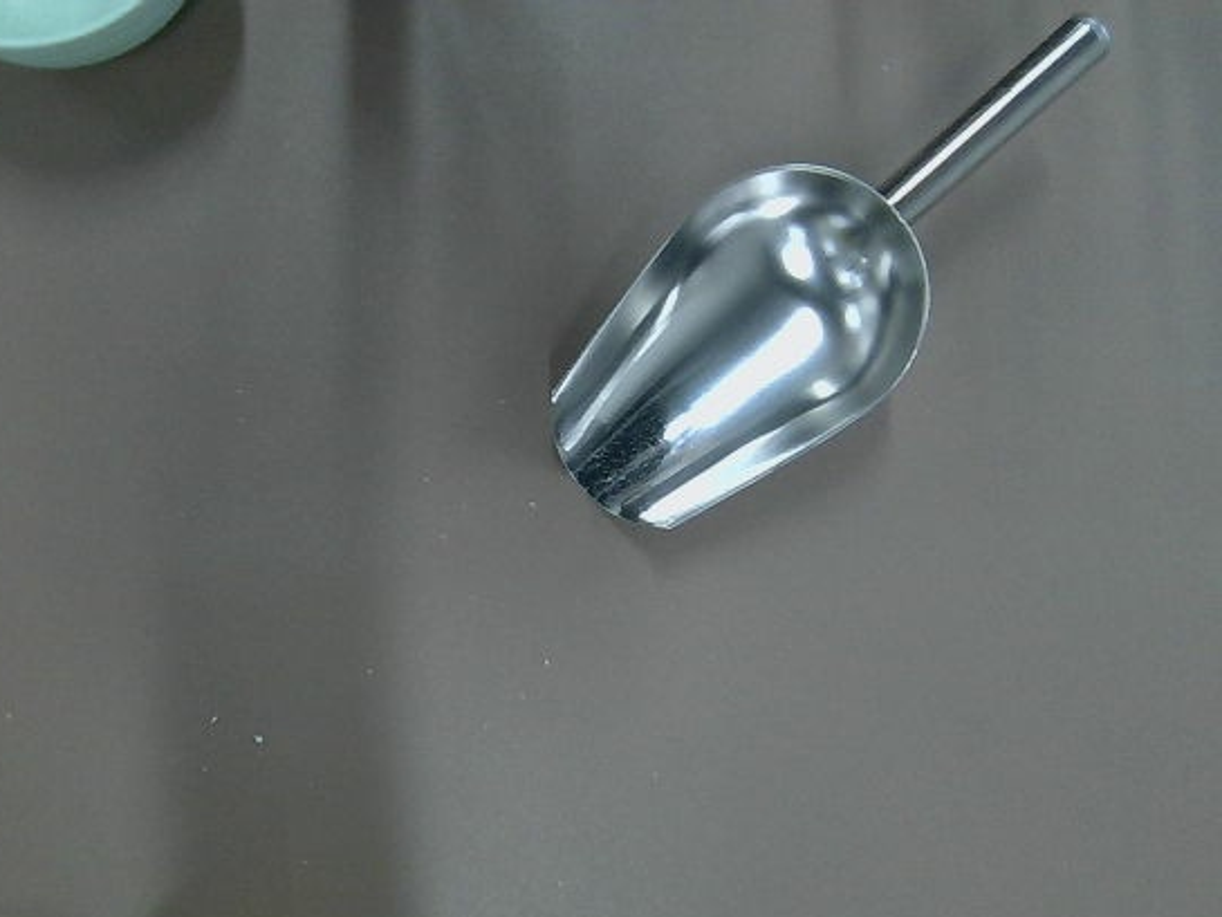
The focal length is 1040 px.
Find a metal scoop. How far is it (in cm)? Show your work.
Pixel: (770, 323)
Edge pixels: (760, 172), (920, 333)
Size in pixels = sqrt((920 - 760)^2 + (333 - 172)^2) = 227 px
Actual size ≈ 8.2 cm
Distance = focal length * actual size / size in pixels = 1040 * 8.2 / 227 = 37.6 cm
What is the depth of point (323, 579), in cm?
41.1
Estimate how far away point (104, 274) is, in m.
0.42
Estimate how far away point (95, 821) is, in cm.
41.1
